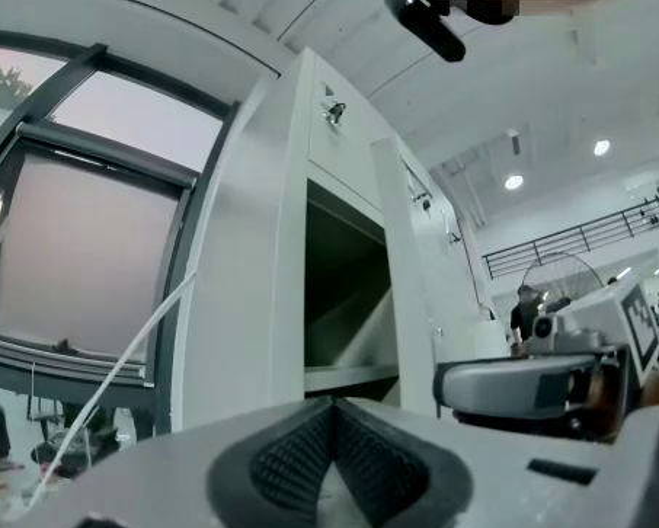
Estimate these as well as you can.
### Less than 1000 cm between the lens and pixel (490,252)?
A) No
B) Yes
B

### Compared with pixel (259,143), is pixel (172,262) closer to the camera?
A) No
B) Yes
A

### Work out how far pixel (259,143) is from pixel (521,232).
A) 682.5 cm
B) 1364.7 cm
A

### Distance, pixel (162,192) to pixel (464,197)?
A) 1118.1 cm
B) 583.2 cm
B

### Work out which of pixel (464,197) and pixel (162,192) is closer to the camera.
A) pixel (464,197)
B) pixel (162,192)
B

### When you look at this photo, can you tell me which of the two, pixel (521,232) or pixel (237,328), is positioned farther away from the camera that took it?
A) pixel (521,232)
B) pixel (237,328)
A

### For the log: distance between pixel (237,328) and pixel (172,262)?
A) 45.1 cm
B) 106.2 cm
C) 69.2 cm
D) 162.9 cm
C

